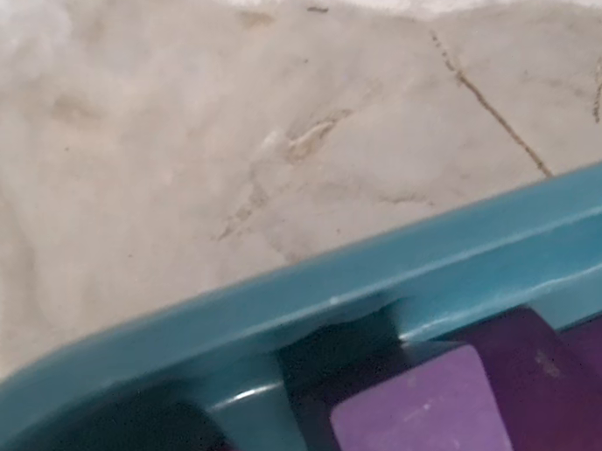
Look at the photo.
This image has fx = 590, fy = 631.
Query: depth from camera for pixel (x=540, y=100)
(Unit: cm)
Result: 15.0 centimetres from the camera.
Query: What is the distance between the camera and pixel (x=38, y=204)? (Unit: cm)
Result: It's 11.6 centimetres away.
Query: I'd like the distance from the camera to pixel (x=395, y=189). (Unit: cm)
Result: Pixel (x=395, y=189) sits about 13.6 centimetres away.
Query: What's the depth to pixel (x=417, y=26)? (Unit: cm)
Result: Roughly 14.4 centimetres.
